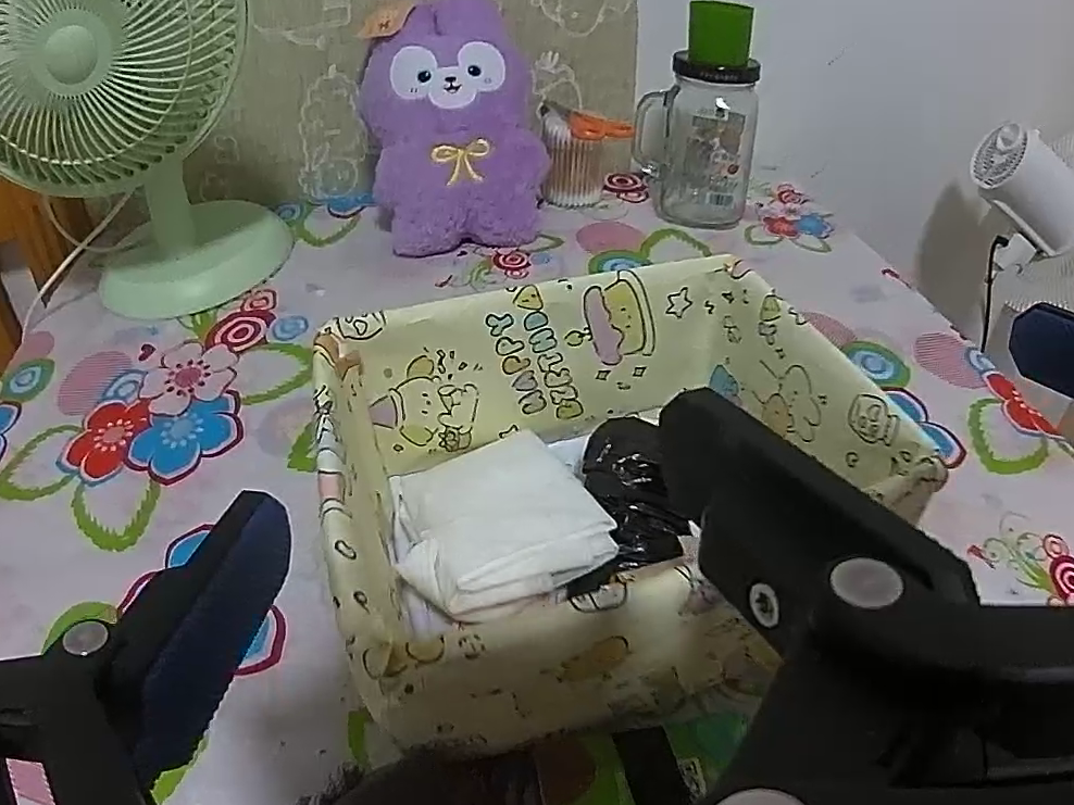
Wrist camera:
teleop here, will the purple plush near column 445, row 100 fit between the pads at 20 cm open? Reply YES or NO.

YES

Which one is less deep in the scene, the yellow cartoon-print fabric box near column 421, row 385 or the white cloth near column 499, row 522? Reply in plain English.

Between the white cloth near column 499, row 522 and the yellow cartoon-print fabric box near column 421, row 385, the nearer to the camera turns out to be the white cloth.

